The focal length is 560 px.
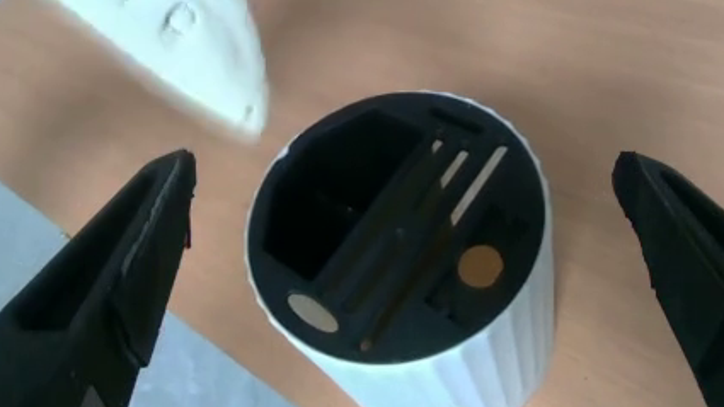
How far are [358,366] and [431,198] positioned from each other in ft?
0.272

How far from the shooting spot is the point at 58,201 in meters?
0.648

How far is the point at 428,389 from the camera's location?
0.876 ft

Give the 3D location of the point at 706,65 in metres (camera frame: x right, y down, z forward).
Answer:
(0.309, -0.124, 0.488)

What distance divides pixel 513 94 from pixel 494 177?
0.998 ft

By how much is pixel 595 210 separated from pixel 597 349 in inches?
4.47

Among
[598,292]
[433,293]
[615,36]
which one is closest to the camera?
[433,293]

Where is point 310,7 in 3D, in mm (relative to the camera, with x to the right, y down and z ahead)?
(-64, -248, 694)

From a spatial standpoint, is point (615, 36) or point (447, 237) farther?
point (615, 36)

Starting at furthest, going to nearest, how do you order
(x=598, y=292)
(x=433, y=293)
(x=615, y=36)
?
(x=615, y=36)
(x=598, y=292)
(x=433, y=293)

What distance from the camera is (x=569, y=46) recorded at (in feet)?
1.779

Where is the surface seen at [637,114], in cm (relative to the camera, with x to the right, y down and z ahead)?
(24.3, -7.8, 48.3)

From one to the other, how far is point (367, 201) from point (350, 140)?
3.5 centimetres

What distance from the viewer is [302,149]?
29.5cm

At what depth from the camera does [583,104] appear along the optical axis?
0.504 m

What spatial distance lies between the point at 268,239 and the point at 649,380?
0.282m

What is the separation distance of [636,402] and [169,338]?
1352mm

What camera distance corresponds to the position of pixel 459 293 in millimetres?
238

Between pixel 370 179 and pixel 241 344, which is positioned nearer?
pixel 370 179

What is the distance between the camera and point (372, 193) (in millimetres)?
286

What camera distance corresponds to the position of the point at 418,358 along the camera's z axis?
0.231m

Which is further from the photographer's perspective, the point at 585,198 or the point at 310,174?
the point at 585,198

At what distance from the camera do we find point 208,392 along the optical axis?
4.643ft
